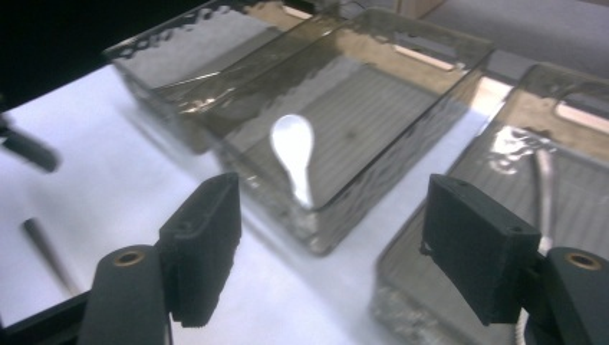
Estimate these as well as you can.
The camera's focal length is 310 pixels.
Prompt: Say whether the white spoon at (292, 154) is located less than 10 inches from the camera that shot this.
A) Yes B) No
Response: B

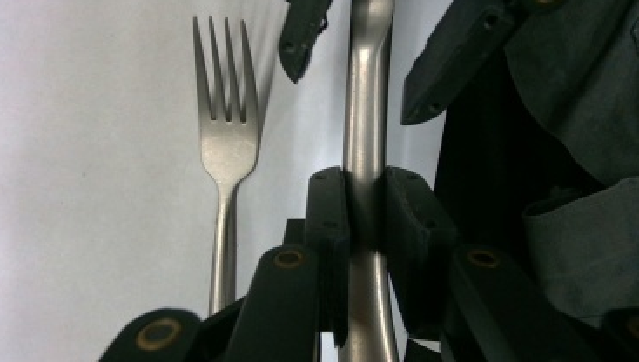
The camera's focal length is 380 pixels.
Prompt: Say whether the metal handle at (364, 120) is located less than 5 inches from the camera that shot this.
A) No B) Yes
Response: B

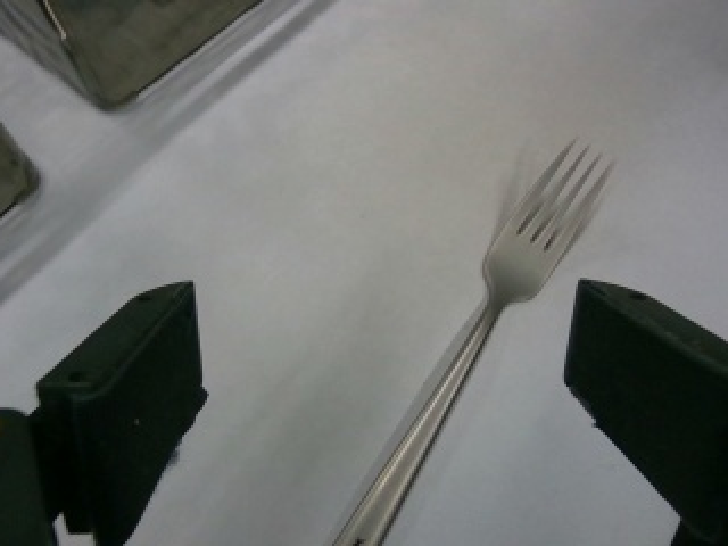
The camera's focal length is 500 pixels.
Prompt: Say whether the fork at (519, 269) is located less than 10 inches from the camera that shot this.
A) No B) Yes
Response: B

